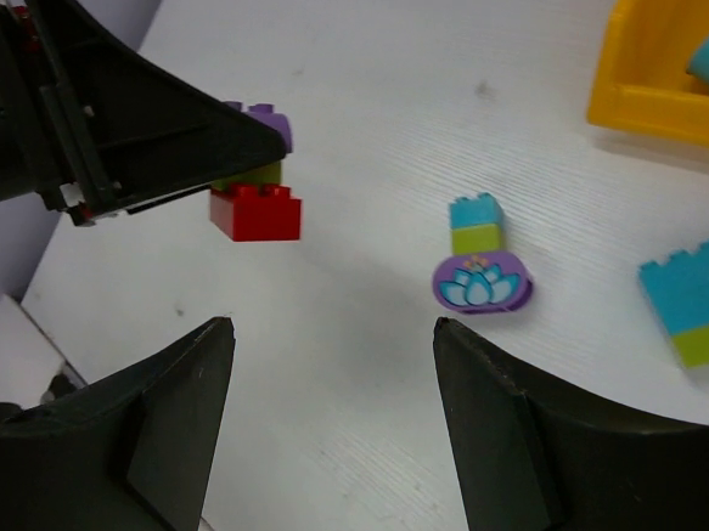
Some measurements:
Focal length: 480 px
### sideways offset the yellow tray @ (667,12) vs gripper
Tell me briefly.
Probably 213 mm to the right.

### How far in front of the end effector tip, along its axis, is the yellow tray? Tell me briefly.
Approximately 238 mm.

